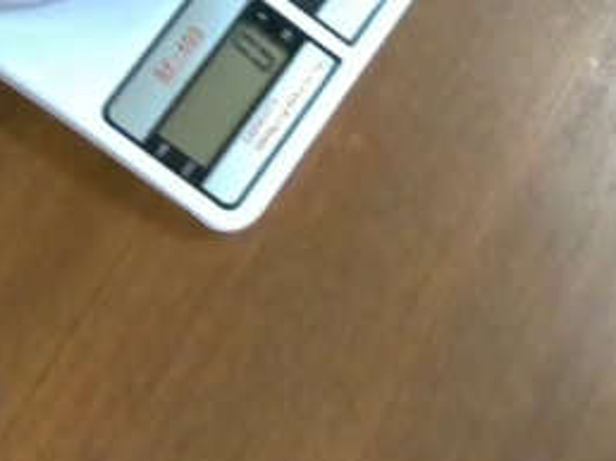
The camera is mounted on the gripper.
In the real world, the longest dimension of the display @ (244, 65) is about 5 cm.
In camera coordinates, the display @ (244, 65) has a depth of 27 cm.
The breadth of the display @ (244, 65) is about 2 cm.
